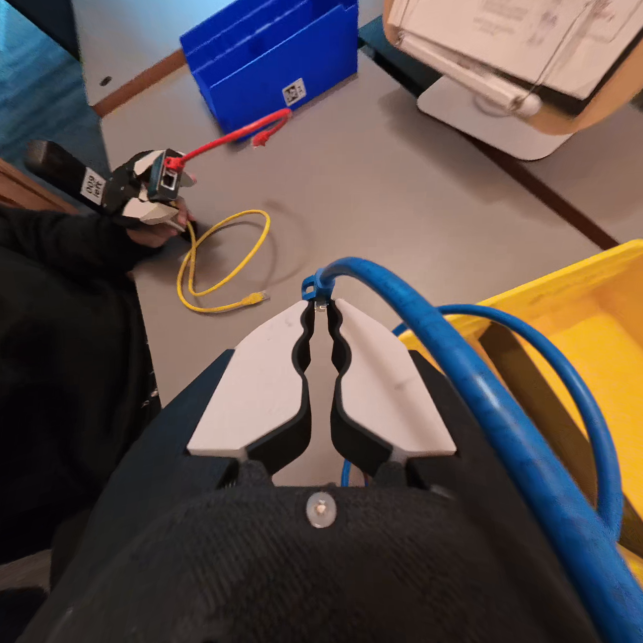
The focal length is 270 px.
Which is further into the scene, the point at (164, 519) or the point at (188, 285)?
The point at (188, 285).
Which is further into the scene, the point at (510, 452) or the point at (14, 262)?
The point at (14, 262).
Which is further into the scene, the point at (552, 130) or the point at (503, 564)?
The point at (552, 130).
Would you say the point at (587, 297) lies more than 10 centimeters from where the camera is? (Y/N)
Y.
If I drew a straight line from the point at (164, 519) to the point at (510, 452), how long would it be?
6 centimeters.
